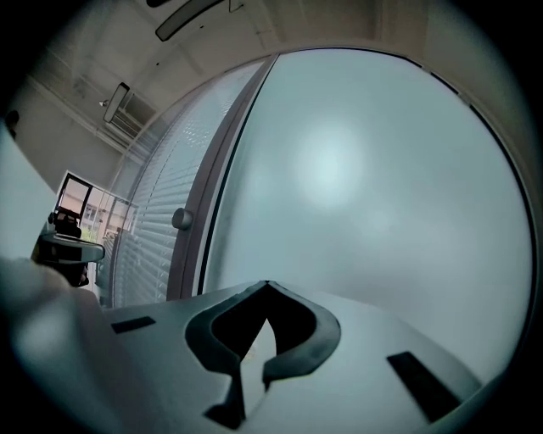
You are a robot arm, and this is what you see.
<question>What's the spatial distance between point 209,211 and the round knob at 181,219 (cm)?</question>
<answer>3.9 centimeters</answer>
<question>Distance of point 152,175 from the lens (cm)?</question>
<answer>33.9 centimeters</answer>
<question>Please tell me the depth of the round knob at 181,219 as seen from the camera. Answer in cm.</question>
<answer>15.2 centimeters</answer>
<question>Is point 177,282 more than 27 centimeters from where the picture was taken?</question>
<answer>No</answer>
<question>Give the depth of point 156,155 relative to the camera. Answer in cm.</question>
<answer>37.6 centimeters</answer>
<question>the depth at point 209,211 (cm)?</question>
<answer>16.9 centimeters</answer>
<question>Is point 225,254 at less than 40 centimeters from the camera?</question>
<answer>Yes</answer>
